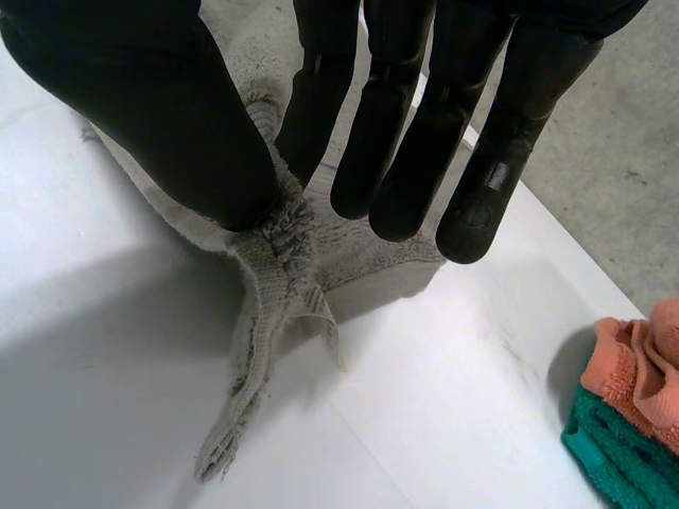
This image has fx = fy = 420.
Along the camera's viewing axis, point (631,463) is 0.239 m out.
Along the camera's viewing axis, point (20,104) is 0.177 m out.
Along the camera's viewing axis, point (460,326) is 0.274 m out.
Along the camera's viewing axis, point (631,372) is 0.252 m out.
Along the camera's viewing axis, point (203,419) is 0.146 m out.
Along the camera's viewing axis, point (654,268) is 0.562 m out.
